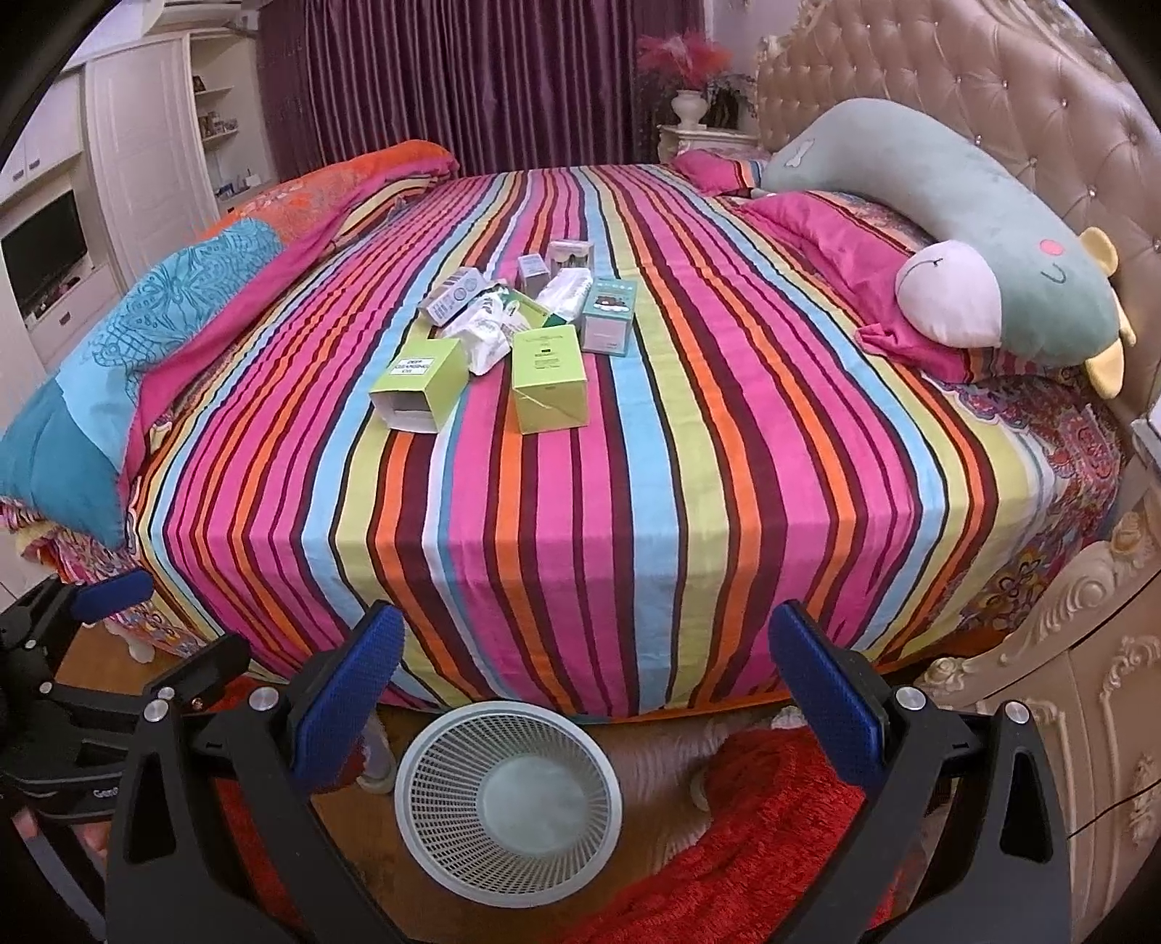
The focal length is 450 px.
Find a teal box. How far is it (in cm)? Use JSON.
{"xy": [610, 306], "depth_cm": 39.7}
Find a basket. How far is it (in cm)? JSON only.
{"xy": [506, 794], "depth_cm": 54.0}
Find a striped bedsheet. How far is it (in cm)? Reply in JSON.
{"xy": [606, 568], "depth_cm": 30.4}
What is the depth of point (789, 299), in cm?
50.6
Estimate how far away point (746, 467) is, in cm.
31.9
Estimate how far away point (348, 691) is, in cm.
7.6
